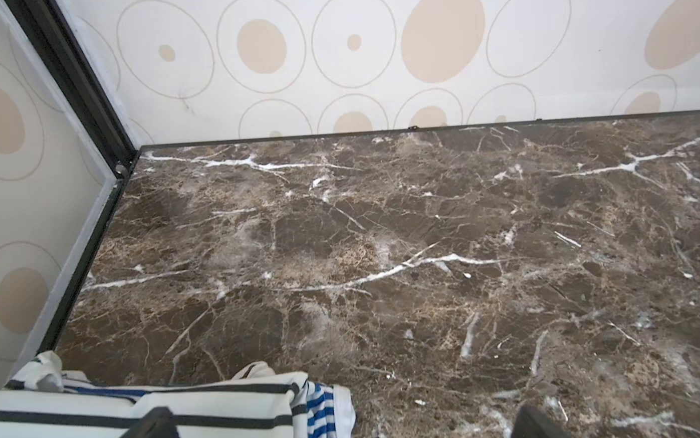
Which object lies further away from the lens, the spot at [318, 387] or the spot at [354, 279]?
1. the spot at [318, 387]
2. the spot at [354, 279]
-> 2
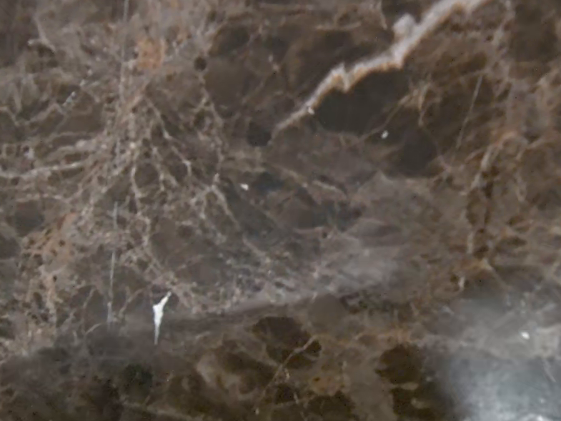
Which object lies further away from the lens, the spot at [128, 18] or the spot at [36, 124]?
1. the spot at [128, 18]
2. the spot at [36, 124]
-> 2
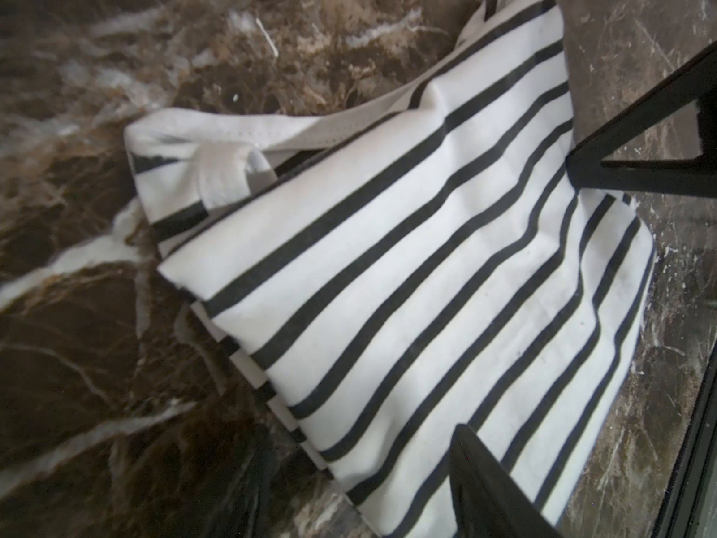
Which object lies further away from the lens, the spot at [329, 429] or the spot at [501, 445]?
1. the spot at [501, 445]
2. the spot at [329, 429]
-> 1
